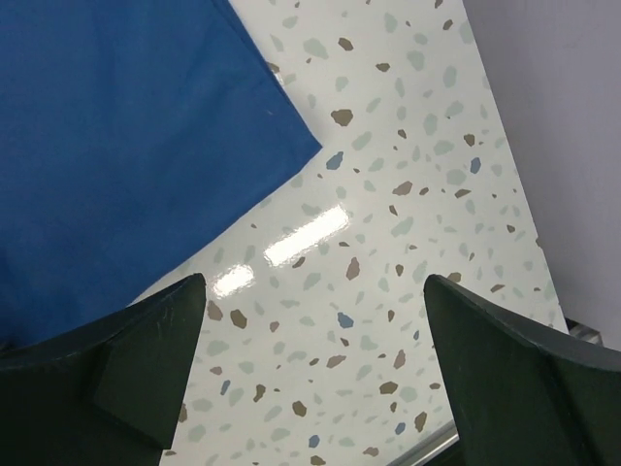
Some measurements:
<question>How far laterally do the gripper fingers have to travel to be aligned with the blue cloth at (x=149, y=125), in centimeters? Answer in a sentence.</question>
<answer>Seen from the wrist camera, the blue cloth is offset from the fingertips by 12.8 cm to the left.</answer>
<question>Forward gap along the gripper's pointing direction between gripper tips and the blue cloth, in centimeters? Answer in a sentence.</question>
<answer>The approach-axis offset between the TCP and the blue cloth is 17.0 cm.</answer>
